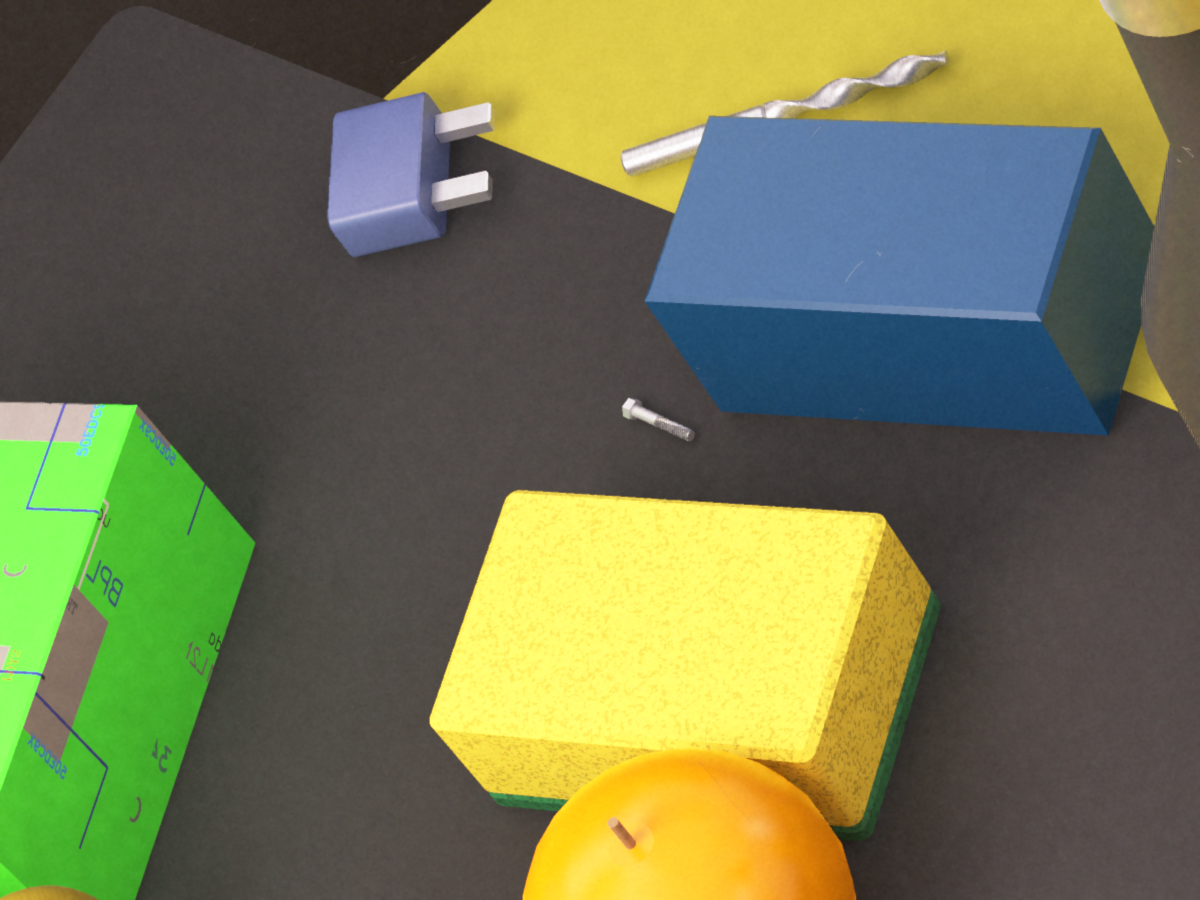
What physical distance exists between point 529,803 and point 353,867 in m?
0.048

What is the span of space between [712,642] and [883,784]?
51 mm

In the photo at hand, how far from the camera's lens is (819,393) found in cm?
122.0

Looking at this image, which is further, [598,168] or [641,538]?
[598,168]

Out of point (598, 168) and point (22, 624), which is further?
point (598, 168)

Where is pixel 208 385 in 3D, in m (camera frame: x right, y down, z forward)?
(-0.101, -0.017, 1.316)

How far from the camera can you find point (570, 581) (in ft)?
3.882

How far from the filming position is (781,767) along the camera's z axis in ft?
3.736

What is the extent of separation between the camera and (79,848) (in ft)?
3.979

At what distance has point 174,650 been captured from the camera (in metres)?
1.248

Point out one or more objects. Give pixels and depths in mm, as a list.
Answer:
- sponge [687, 647]: 1160 mm
- bolt [655, 419]: 1247 mm

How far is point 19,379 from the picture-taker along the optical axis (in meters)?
1.343

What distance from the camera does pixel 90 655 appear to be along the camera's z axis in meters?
1.215

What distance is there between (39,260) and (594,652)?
26.2 cm

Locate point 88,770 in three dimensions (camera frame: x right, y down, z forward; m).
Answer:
(-0.122, 0.076, 1.215)

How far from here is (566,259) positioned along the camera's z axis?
4.235 feet

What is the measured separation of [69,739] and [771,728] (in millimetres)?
177

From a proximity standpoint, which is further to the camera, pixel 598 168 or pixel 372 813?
pixel 598 168
